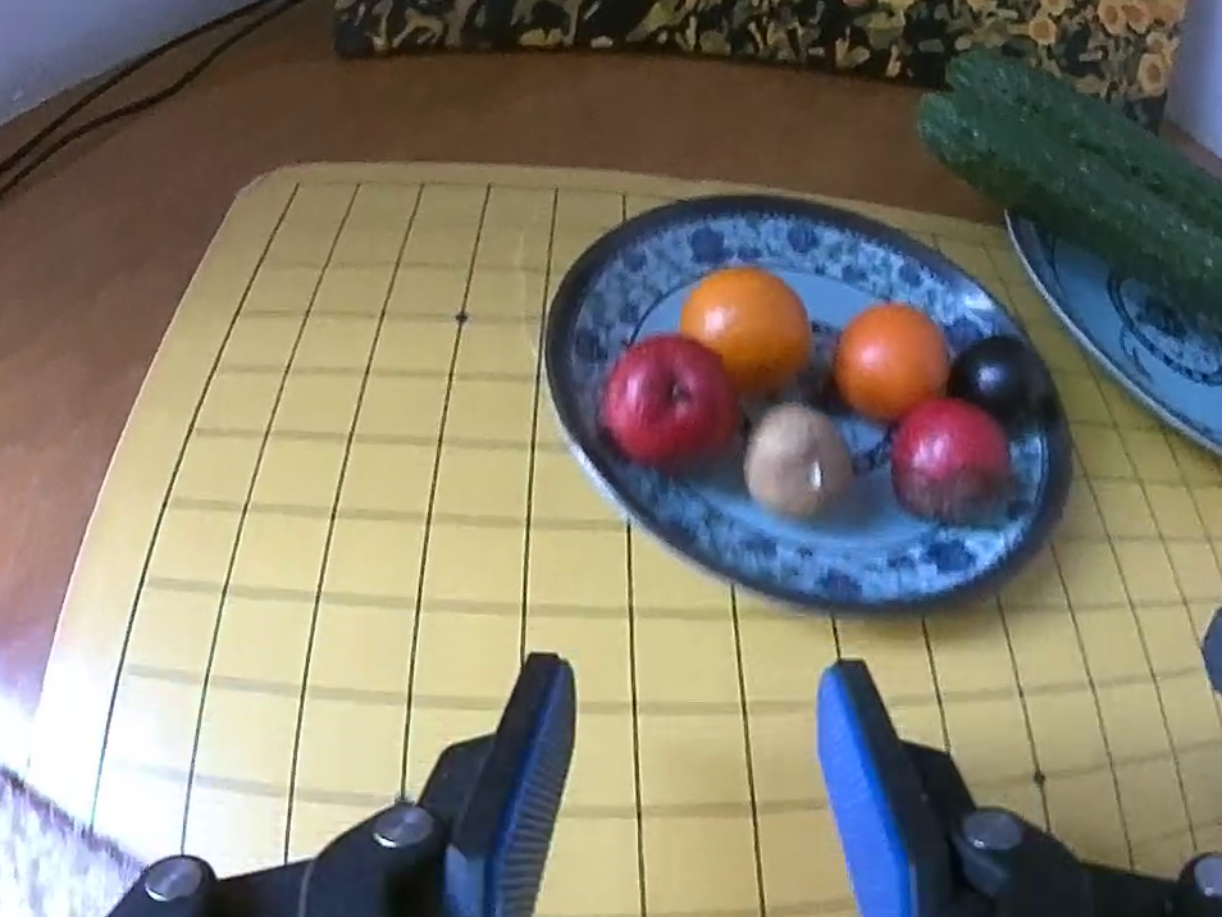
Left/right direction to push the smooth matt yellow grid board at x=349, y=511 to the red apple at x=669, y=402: right.
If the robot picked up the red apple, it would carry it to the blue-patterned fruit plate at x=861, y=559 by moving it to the right in the frame.
